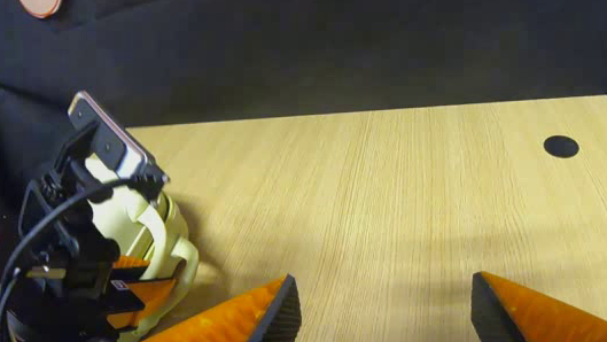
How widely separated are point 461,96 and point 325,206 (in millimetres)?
308

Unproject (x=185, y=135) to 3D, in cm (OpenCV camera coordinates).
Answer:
(-25.3, -7.7, 75.5)

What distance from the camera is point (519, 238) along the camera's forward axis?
0.364 metres

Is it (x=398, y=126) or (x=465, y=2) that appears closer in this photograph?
(x=465, y=2)

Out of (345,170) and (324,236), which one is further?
(345,170)

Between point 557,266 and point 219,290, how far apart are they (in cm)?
39.2

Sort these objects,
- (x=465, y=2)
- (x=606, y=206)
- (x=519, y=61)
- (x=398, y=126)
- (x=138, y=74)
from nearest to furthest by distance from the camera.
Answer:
(x=606, y=206) < (x=465, y=2) < (x=519, y=61) < (x=398, y=126) < (x=138, y=74)

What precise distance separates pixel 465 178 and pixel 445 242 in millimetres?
116

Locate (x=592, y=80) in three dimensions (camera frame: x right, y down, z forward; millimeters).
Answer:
(479, -159, 460)

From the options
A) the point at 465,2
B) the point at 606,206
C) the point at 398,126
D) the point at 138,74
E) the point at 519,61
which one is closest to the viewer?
the point at 606,206

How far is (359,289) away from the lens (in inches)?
15.17

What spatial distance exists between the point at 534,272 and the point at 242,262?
346mm

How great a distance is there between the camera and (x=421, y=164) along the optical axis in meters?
0.503

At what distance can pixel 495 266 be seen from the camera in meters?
0.350

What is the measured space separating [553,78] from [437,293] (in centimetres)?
43.4

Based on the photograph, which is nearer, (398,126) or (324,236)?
(324,236)

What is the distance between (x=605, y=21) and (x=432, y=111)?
1.123ft

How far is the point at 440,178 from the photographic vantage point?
474 millimetres

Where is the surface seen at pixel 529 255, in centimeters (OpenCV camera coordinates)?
(24.0, 11.5, 34.2)

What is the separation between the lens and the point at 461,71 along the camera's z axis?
20.47 inches

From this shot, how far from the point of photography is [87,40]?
2.056 ft

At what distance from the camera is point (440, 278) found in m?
0.364

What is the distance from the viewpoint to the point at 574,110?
1.577 ft
